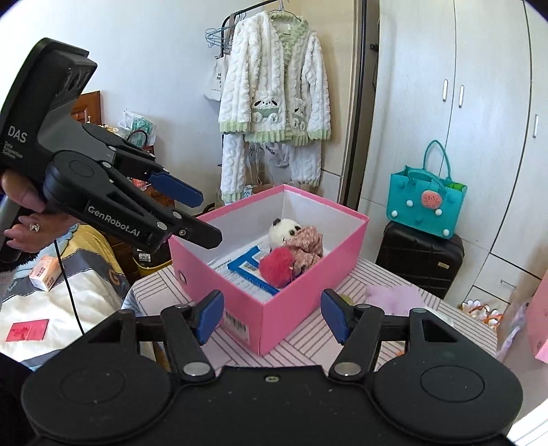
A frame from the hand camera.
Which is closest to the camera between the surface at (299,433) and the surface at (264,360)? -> surface at (299,433)
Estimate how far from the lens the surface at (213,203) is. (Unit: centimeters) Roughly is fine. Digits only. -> 178
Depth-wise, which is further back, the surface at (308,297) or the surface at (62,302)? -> surface at (62,302)
